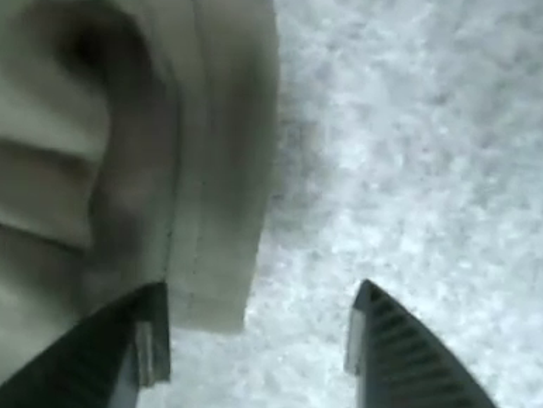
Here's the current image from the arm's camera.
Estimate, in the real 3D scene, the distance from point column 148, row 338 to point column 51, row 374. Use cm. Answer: roughly 2.3 cm
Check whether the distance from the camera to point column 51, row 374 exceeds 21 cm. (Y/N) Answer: N
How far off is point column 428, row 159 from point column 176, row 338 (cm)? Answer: roughly 6.8 cm
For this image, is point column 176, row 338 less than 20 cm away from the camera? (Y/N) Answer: Y
